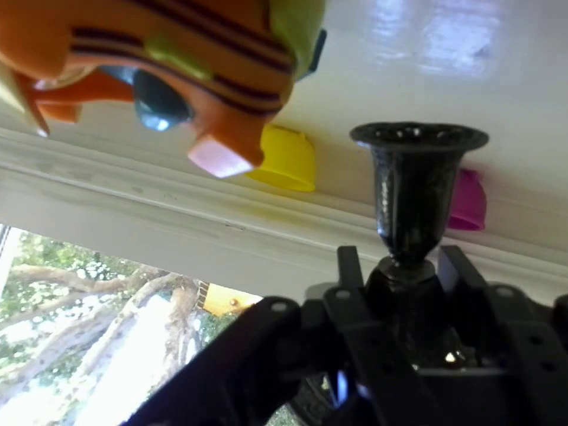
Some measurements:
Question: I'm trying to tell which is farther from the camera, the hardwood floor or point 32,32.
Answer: not in view

Question: Determine whether point 188,35 is positioned at a distance of less than 20 centimetres from the camera.
Answer: yes

Question: The black vase at pixel 415,189 and point 390,100: distance? Roughly is fine.
Answer: ~9 centimetres

